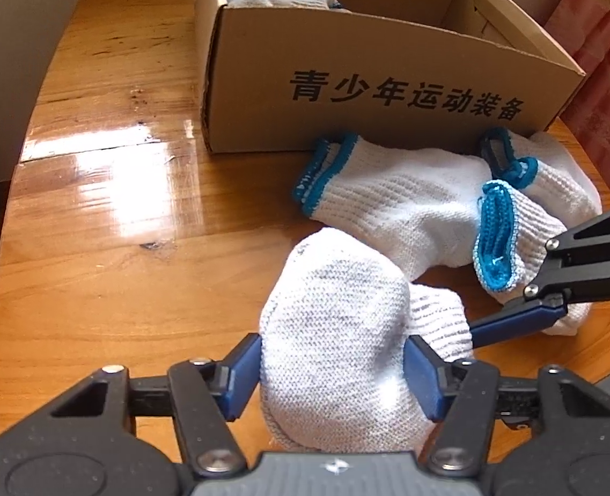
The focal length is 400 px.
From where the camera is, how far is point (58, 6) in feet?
1.510

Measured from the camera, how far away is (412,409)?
139 mm

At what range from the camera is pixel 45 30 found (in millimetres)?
486

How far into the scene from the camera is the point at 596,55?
2.198 ft

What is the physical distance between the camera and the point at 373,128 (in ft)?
0.894

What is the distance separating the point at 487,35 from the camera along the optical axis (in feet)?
1.148

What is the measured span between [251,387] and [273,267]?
0.353 feet

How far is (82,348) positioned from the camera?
0.179 meters

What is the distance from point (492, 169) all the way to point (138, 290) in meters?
0.254

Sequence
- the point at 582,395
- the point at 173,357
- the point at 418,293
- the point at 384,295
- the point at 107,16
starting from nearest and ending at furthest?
the point at 582,395
the point at 384,295
the point at 418,293
the point at 173,357
the point at 107,16

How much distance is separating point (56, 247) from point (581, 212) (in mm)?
356

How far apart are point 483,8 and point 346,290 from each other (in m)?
0.383

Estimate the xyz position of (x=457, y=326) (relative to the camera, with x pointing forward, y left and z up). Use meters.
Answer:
(0.163, -0.066, -0.034)

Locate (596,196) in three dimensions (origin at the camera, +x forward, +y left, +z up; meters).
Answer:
(0.272, -0.245, 0.045)

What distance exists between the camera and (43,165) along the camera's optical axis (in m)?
0.229

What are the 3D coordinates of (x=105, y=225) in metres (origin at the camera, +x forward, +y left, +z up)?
(0.218, 0.119, 0.013)

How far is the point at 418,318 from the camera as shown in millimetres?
161

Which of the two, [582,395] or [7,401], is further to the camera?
[7,401]

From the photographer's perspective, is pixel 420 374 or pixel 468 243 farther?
pixel 468 243

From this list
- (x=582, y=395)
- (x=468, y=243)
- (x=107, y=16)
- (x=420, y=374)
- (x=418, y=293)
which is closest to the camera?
(x=582, y=395)

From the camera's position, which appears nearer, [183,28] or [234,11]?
[234,11]

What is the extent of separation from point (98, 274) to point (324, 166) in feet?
0.479

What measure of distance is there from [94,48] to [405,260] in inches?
13.00
